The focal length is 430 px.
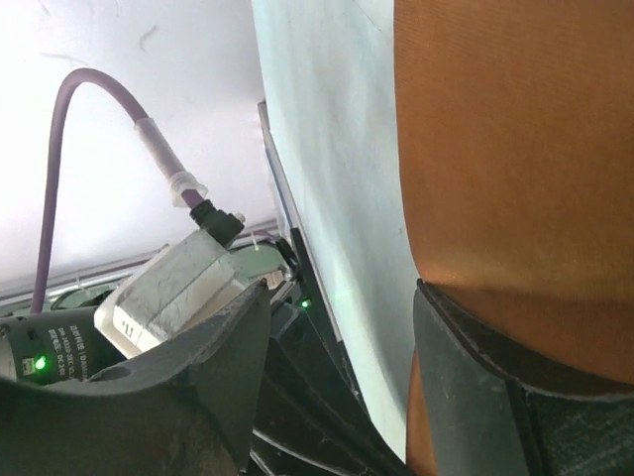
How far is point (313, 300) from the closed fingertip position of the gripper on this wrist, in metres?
0.324

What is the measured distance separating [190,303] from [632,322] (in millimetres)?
134

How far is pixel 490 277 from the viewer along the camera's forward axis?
0.105 meters

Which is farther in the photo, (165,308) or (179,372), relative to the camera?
(165,308)

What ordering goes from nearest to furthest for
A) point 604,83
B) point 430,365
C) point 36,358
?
1. point 604,83
2. point 430,365
3. point 36,358

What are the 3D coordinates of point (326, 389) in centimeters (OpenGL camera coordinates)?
(0.5, -7.2, -20.2)

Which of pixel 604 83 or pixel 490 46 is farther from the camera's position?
pixel 490 46

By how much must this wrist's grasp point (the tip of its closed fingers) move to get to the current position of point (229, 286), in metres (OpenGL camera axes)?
(-0.042, -0.001, -0.017)

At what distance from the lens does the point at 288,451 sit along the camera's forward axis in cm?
19.1

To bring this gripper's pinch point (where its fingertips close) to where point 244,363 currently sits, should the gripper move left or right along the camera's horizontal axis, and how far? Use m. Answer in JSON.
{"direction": "left", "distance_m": 0.027}

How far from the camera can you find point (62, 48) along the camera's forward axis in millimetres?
486

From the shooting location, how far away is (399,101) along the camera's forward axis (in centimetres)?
13.0

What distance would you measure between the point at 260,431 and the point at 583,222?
162 mm

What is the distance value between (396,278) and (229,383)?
103 mm

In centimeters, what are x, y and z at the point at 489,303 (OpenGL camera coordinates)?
(4.5, -1.7, -10.9)

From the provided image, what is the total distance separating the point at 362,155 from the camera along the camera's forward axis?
0.184 meters

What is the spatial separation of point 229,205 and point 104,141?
0.233 meters

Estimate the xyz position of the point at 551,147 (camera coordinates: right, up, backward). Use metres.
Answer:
(0.042, 0.016, -0.073)

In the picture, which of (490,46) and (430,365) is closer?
(490,46)

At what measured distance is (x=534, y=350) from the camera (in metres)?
0.086

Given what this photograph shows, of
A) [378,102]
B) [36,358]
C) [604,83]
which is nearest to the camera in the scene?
[604,83]

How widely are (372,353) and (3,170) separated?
0.572 meters

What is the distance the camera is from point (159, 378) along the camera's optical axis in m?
0.069

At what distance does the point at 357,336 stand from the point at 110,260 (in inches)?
24.62

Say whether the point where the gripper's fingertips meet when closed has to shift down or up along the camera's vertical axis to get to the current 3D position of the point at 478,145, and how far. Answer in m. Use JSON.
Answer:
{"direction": "up", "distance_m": 0.038}

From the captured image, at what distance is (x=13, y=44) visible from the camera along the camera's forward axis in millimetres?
469

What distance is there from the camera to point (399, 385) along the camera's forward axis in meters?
0.221
